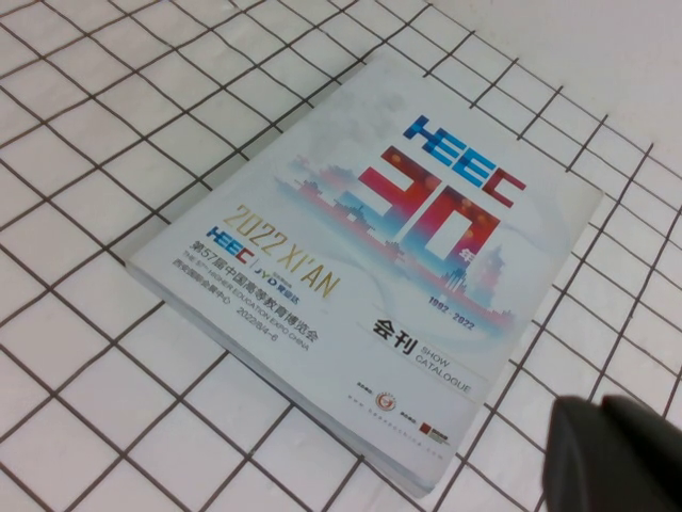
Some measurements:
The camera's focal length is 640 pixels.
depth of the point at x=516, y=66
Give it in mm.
about 589 mm
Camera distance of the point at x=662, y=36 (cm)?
about 52 cm
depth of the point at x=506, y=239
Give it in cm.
about 46 cm
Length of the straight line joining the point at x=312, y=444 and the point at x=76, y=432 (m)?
about 0.12 m
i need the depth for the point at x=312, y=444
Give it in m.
about 0.36 m
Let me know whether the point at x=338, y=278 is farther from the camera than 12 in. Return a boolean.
true
